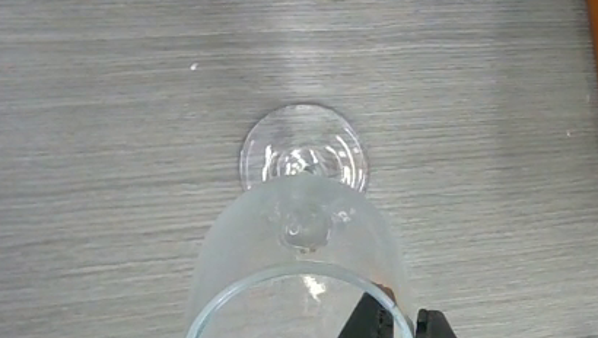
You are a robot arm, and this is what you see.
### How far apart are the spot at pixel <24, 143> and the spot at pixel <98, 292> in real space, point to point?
Approx. 8.1 cm

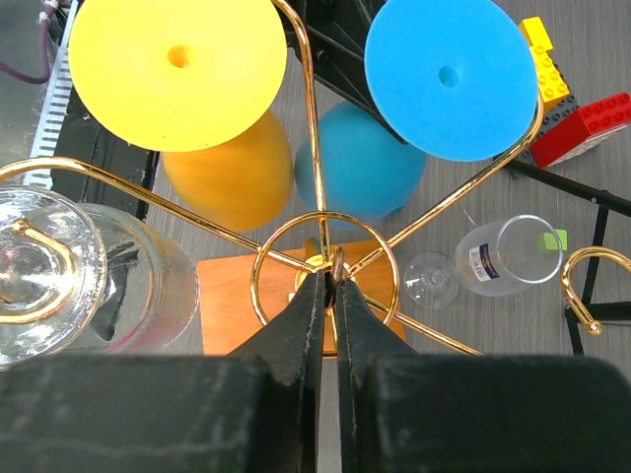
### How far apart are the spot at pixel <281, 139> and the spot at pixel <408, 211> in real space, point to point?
Approx. 29.0 cm

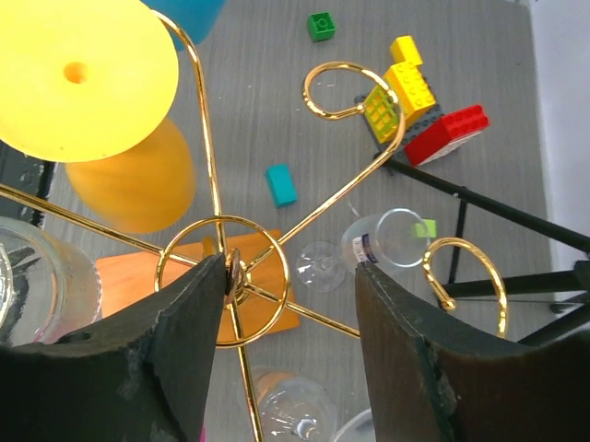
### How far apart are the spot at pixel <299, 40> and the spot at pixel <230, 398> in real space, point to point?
Approx. 49.3 cm

